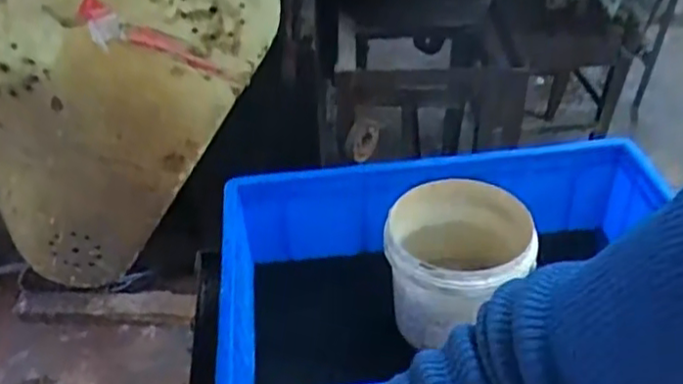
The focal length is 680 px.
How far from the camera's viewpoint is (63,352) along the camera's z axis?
1671 mm

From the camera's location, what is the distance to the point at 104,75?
120.3 cm

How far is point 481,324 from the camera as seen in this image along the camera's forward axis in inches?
12.77

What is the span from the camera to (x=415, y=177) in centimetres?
88.7

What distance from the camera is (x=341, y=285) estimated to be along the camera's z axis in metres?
0.83

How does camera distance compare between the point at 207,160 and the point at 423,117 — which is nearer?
the point at 207,160

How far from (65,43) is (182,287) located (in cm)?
71.2

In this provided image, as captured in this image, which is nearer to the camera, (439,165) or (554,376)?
(554,376)

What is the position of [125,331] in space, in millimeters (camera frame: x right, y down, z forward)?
(-517, 334, 1620)

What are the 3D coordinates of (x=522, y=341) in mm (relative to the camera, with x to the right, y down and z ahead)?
(80, 66, 298)

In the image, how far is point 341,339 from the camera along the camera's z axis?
2.670ft

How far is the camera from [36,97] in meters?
1.22

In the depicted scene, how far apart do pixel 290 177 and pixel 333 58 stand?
0.68 metres

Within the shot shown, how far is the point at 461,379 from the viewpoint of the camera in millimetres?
315

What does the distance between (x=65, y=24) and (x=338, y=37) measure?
1.865ft

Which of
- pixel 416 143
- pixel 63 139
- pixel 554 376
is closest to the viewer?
pixel 554 376

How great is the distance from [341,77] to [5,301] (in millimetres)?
1014

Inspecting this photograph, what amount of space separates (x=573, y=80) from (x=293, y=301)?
6.965 feet

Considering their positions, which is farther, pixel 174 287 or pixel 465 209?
pixel 174 287

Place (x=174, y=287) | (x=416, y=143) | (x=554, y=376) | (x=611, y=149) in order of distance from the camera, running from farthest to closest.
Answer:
(x=416, y=143) > (x=174, y=287) > (x=611, y=149) > (x=554, y=376)

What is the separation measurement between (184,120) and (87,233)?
0.37 metres

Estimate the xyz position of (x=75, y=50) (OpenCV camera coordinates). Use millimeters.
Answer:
(-462, -246, 1176)

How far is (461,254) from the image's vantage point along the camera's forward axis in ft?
2.83
